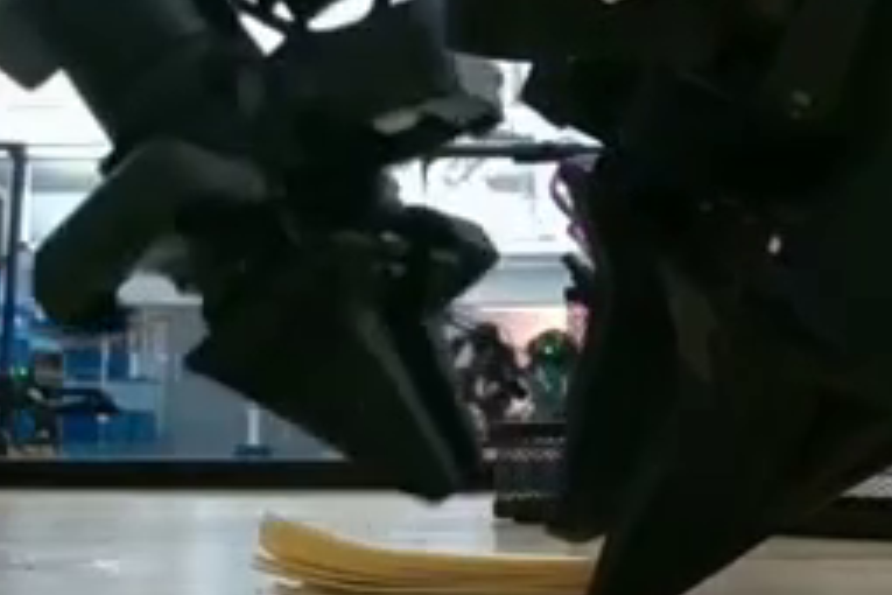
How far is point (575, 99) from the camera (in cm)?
25.1
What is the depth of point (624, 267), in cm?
22.8
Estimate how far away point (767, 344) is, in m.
0.164
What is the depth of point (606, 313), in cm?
23.2
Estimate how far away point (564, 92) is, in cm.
25.2
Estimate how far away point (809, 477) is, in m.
0.198
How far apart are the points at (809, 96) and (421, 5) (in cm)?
6.4
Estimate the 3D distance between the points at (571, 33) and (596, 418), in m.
0.091
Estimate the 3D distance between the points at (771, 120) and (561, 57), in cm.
10.0
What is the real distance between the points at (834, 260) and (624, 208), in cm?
9.3
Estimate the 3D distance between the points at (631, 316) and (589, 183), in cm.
2.9
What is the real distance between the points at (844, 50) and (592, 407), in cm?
9.1
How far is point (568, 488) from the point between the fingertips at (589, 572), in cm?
1.8
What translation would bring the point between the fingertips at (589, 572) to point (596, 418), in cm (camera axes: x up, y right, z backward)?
3.0, 0.2, -0.5
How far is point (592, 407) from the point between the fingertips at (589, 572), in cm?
3.3
